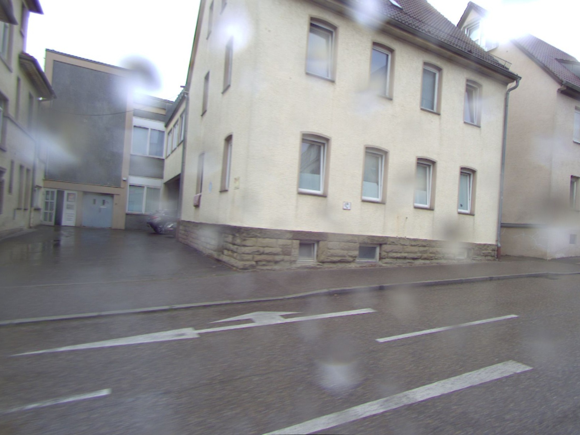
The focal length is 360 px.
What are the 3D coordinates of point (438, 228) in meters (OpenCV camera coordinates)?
(5.08, 0.35, 11.88)

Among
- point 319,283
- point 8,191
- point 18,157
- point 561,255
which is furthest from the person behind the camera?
point 18,157

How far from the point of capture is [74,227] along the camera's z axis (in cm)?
2322

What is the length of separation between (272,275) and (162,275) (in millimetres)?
2552

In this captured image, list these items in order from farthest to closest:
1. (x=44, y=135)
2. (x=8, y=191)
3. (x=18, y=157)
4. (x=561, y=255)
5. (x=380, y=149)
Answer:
(x=44, y=135), (x=18, y=157), (x=8, y=191), (x=561, y=255), (x=380, y=149)

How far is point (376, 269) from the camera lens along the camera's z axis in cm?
1020

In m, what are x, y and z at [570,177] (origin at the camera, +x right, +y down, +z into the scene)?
(13.11, -1.78, 15.83)

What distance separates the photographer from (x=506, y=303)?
52.1 ft

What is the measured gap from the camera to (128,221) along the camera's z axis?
2434cm

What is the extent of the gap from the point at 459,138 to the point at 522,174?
5826mm

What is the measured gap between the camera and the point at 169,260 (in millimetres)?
10319

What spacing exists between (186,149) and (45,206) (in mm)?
11651

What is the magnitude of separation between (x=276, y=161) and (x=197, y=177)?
20.9 ft

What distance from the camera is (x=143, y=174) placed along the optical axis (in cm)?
2475

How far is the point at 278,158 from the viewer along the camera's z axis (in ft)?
30.4

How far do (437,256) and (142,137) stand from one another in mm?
20736

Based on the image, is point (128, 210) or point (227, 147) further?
point (128, 210)

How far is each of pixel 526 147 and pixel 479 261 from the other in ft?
22.9

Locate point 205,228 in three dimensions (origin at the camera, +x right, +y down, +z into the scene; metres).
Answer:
(-2.75, 0.35, 11.95)

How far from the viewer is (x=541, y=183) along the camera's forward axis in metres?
14.9

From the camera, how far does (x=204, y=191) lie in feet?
41.0

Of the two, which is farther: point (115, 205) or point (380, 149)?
point (115, 205)

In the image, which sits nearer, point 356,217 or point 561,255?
point 356,217
